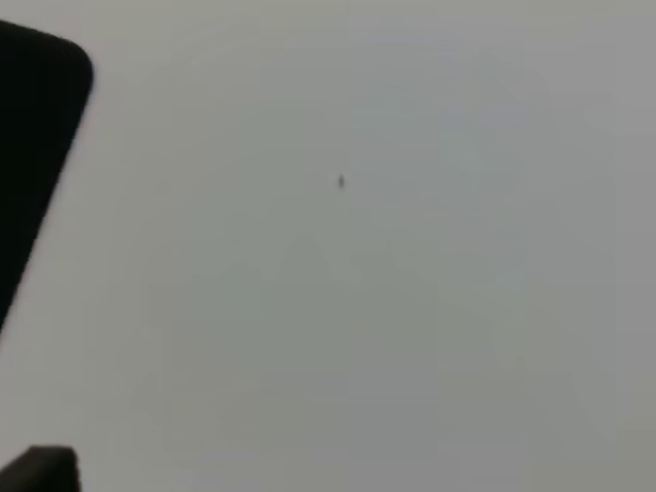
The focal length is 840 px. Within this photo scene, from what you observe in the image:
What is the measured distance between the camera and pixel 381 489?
36.0cm

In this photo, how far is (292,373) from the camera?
367 millimetres

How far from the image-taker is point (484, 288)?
39.1cm

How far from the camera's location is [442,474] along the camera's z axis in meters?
0.366

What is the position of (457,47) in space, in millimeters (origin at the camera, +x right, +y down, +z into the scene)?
(65, -98, 422)

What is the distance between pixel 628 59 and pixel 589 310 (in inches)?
5.36

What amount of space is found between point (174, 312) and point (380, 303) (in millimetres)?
91

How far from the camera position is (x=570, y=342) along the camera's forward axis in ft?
1.281

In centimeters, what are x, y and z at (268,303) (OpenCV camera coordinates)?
(-2.6, 2.6, 37.4)

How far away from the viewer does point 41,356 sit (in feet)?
1.160

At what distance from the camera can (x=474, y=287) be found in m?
0.390

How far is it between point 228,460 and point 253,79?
0.572ft

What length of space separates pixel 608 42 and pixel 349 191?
161 mm

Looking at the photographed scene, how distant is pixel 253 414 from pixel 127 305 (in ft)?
0.235

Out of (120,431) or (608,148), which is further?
(608,148)

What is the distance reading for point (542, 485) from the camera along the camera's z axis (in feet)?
1.217

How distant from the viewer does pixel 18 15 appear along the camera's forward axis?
0.393m

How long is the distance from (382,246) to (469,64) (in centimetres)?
10.6

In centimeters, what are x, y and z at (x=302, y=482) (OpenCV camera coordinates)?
(-1.1, 10.0, 35.6)
